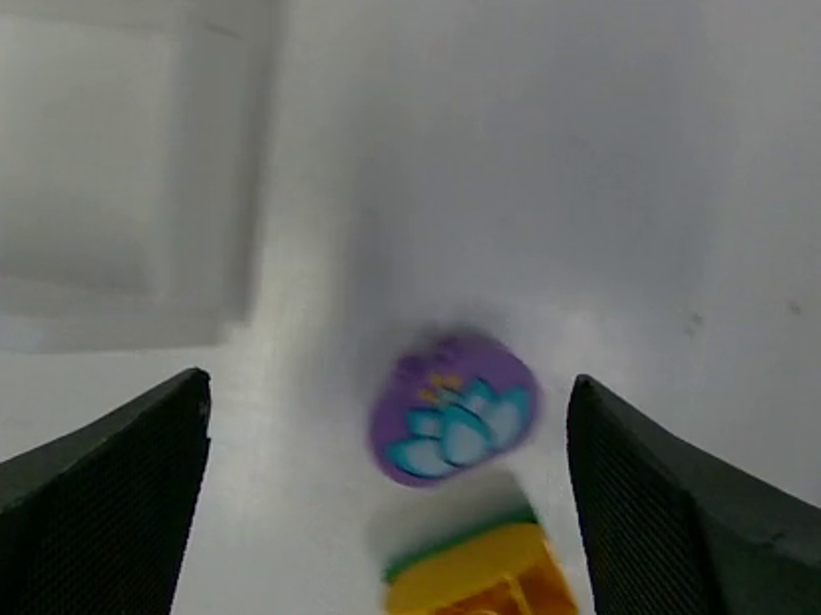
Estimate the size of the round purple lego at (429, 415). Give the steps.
Real size ≈ 6.1 cm
Edges: (370, 442), (529, 372)
Size in pixels = √((529 - 370)² + (442 - 372)²) = 174 px
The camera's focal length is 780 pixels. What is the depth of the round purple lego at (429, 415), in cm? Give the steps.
Depth = focal length · real size / size in pixels = 780 · 6.1 / 174 = 27.3 cm
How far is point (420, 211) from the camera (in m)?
0.296
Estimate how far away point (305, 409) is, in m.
0.301
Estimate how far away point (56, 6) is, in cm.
26.7
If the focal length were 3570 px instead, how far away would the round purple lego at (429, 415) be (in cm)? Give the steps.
Depth = focal length · real size / size in pixels = 3570 · 6.1 / 174 = 125.2 cm
